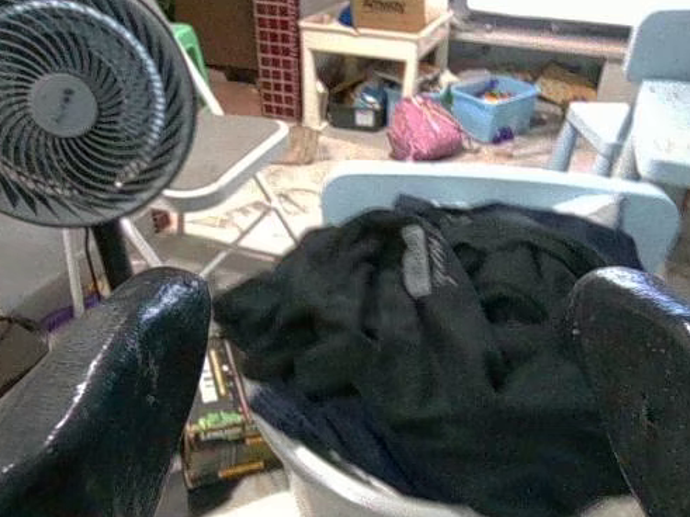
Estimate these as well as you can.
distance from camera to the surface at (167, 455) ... 3.3 in
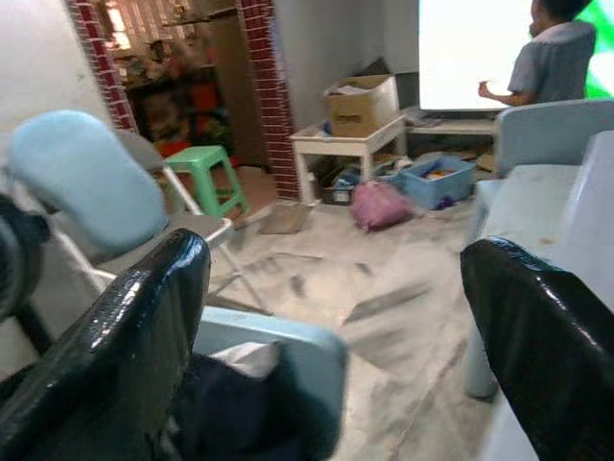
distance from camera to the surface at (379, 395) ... 43.8 in
